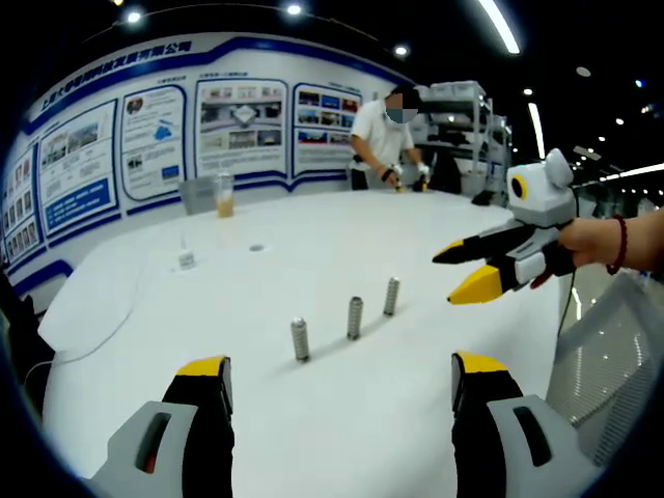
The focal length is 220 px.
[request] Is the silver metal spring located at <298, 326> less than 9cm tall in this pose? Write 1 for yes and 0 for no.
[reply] 1
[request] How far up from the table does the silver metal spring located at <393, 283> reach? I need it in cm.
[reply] 5.6cm
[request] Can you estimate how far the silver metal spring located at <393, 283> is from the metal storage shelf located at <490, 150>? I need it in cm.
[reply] 335.8cm
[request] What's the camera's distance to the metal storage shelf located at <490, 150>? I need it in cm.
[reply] 236.1cm
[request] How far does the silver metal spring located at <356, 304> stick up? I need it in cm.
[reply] 5.6cm
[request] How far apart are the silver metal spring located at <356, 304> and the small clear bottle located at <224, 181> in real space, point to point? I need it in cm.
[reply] 74.2cm
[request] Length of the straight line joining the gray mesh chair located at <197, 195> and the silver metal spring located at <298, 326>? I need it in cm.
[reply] 157.2cm
